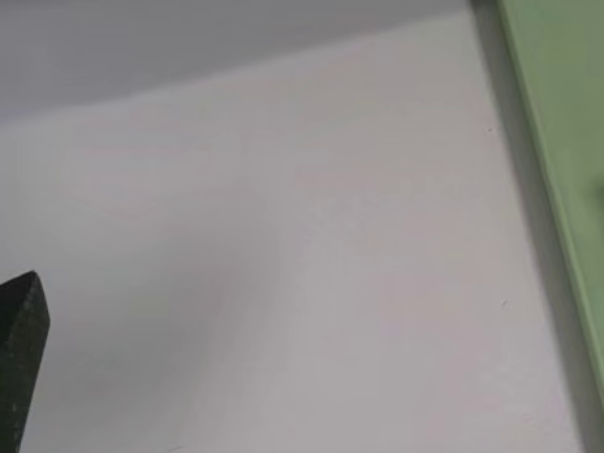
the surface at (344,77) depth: 31 centimeters
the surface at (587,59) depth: 30 centimeters
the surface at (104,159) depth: 31 centimeters
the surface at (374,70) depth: 31 centimeters
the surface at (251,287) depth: 29 centimeters
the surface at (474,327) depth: 29 centimeters
